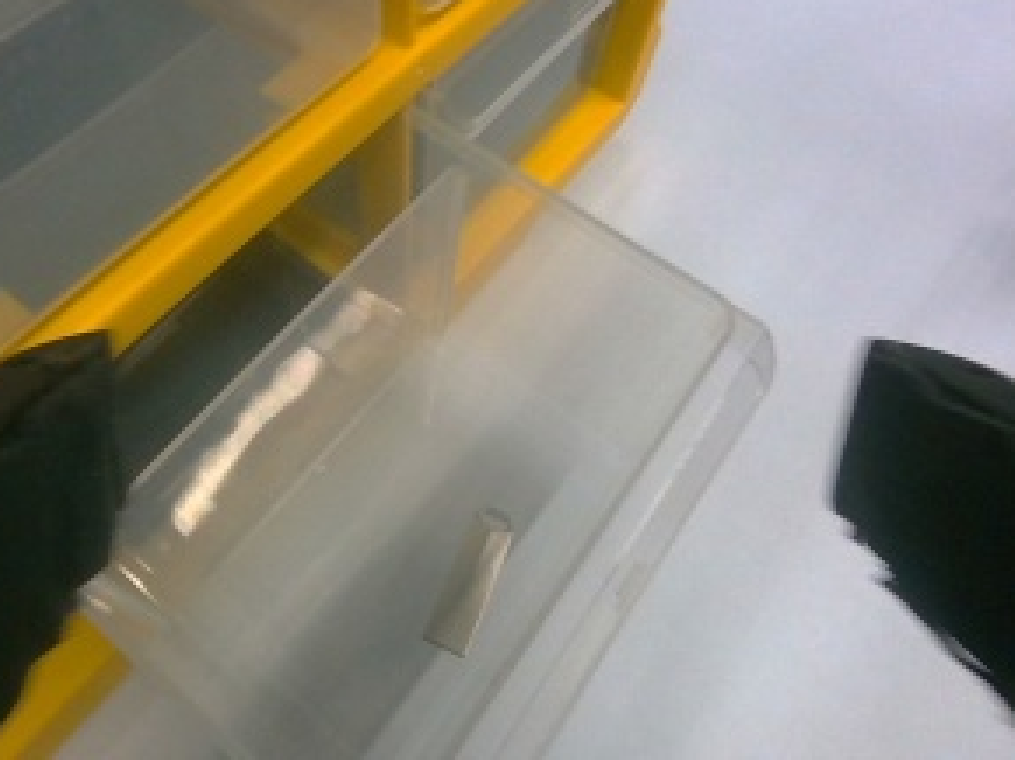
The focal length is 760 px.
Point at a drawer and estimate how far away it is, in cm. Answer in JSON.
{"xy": [407, 513], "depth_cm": 23.1}
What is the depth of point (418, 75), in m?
0.17
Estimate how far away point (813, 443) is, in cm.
24.7
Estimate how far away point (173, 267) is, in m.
0.13
